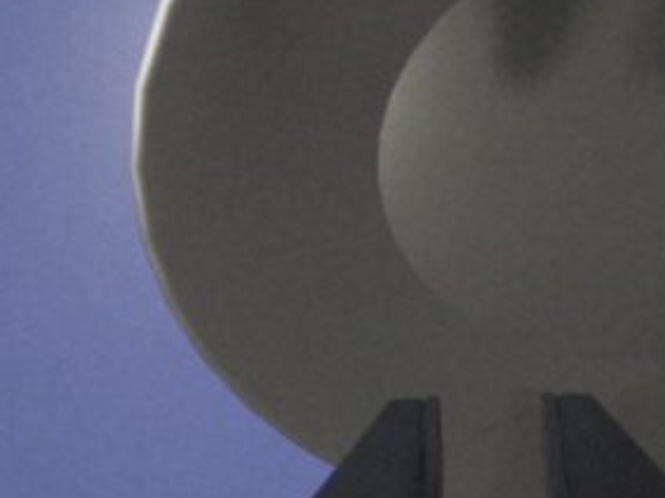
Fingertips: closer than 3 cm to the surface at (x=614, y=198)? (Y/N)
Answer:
N
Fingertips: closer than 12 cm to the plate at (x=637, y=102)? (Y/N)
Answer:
Y
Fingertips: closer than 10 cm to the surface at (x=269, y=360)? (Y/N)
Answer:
Y
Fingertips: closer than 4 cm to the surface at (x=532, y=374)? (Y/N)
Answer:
N
